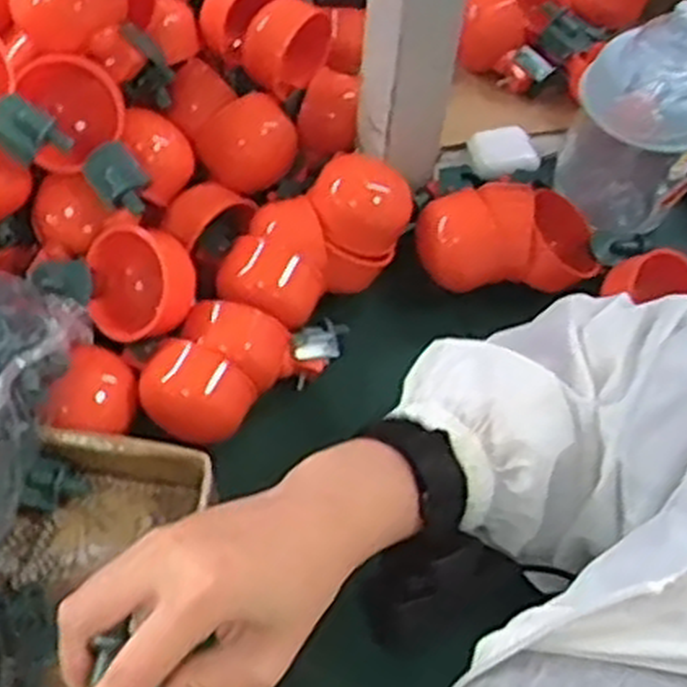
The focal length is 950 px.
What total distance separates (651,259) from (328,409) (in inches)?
8.33

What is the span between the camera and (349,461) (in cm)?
43.0

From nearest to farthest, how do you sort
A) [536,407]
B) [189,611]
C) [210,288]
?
[189,611], [536,407], [210,288]

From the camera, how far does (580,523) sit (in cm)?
45.2

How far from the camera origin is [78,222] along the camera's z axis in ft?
1.818

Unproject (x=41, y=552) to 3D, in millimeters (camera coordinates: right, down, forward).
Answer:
(-159, 110, 501)

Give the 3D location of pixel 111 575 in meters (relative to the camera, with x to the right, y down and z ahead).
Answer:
(-0.088, 0.087, 0.360)

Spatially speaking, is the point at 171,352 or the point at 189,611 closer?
the point at 189,611

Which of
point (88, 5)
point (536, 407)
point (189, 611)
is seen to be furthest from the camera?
point (88, 5)

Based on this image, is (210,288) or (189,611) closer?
(189,611)

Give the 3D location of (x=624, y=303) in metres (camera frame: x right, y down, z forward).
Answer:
(0.146, -0.021, 0.497)

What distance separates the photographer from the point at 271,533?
383 millimetres

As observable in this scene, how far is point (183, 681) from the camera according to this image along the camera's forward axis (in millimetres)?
364

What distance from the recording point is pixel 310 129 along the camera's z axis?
2.080 ft

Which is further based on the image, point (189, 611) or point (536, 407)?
point (536, 407)

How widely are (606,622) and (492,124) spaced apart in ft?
1.426

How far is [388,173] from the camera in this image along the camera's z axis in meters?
0.568

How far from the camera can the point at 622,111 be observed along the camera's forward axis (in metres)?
0.533

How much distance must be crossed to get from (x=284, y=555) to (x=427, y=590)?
0.079m

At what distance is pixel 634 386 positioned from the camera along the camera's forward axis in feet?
1.457

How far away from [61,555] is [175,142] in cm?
24.8

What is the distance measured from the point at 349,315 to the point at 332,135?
13.2 cm

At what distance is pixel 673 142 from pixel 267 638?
36.1 cm
